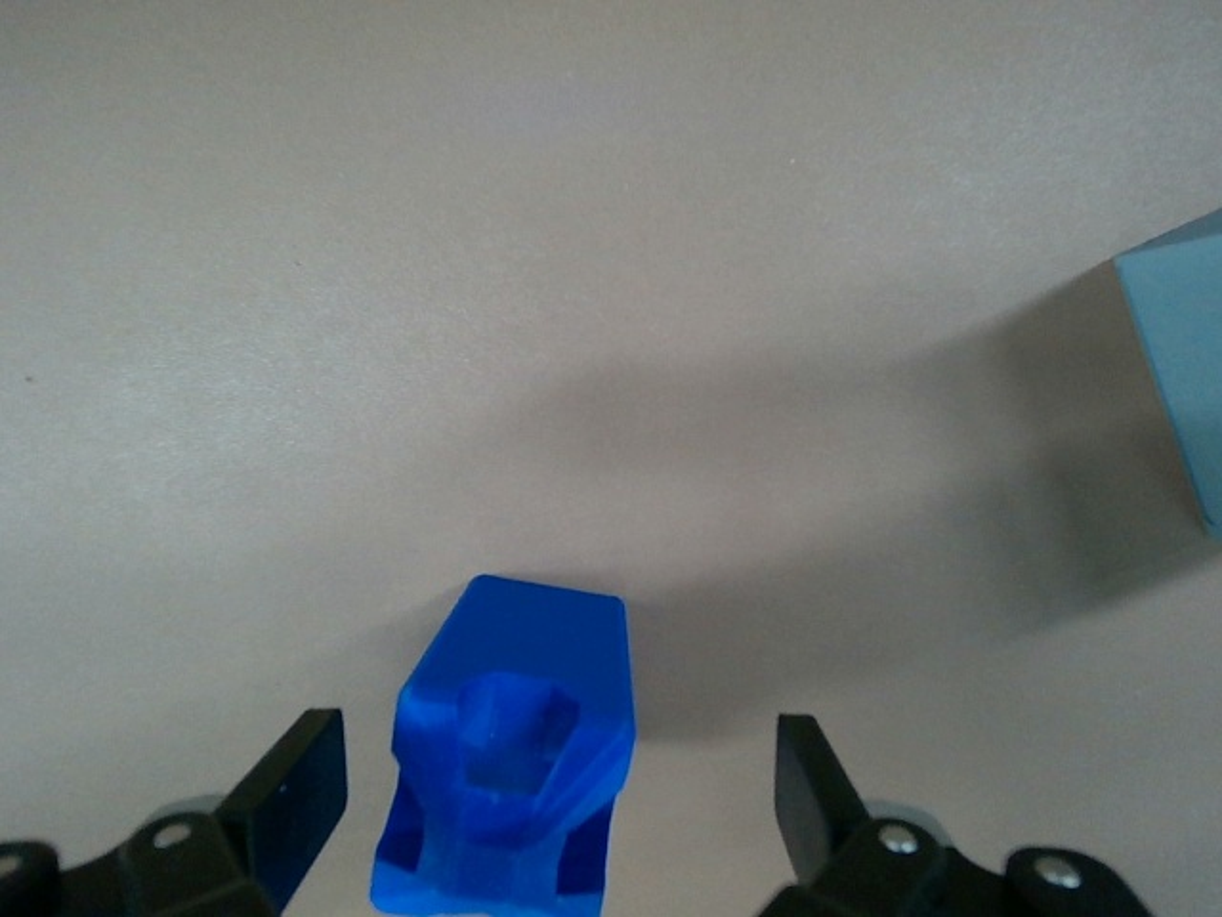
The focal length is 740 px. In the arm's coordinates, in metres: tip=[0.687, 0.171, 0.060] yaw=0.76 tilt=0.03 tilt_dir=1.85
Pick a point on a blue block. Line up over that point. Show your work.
Blue block: at (516, 725)
Going straight down, the gripper lands at: (573, 712)
Gap right in the image ≈ -0.011 m
Gap up in the image ≈ 0.003 m
Image right, in the arm's axes = (cos(yaw), sin(yaw)) = (cos(0.76), sin(0.76)) = (0.725, 0.689)
Image up, in the arm's axes = (-sin(yaw), cos(yaw)) = (-0.689, 0.725)
Move = gap right * image right + gap up * image up = -0.011 * (0.725, 0.689) + 0.003 * (-0.689, 0.725) = (-0.010, -0.005) m
Target = tip + move = (0.687, 0.171) + (-0.010, -0.005) = (0.677, 0.166) m
Distance to move = sqrt((-0.010)^2 + (-0.005)^2) = 0.011 m
Lined up before the move (within 0.02 m)? 0.011 < 0.02, so yes
